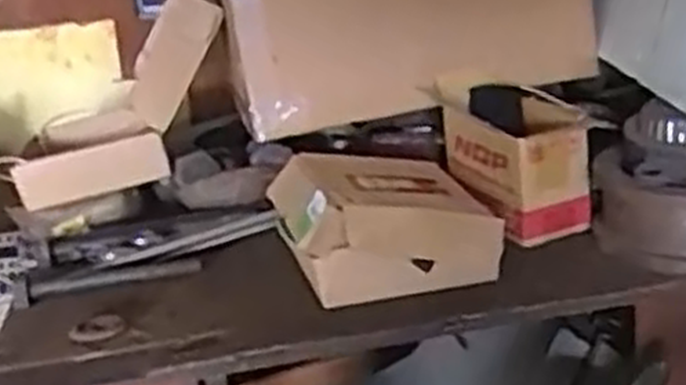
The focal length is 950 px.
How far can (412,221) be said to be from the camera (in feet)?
3.559

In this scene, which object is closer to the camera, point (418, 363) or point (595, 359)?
point (595, 359)

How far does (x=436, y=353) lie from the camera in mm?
1774

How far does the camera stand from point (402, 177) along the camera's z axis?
1.236 meters

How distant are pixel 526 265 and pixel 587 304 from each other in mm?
180

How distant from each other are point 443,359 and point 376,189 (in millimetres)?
683

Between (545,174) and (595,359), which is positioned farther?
(595,359)

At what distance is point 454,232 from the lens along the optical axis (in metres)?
1.078

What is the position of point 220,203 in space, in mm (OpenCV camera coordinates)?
(-176, 15, 1442)

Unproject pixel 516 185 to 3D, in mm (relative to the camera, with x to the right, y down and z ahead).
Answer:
(228, -8, 1237)

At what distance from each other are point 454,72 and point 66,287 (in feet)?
2.888

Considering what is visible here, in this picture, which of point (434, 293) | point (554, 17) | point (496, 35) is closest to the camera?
point (434, 293)

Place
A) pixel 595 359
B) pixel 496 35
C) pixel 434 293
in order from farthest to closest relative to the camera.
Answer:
pixel 496 35 > pixel 595 359 > pixel 434 293

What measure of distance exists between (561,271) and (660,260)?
12.8 cm

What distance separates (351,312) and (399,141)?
1.507ft

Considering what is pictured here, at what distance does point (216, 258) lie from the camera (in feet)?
4.290

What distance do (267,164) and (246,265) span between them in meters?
0.212

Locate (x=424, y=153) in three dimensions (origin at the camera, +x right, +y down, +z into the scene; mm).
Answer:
(124, -58, 1440)

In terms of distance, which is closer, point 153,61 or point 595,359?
point 595,359

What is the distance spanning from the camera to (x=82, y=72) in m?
2.056

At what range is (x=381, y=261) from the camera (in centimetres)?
106.3

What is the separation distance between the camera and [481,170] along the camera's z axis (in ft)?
4.226

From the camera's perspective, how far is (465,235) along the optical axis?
42.46 inches
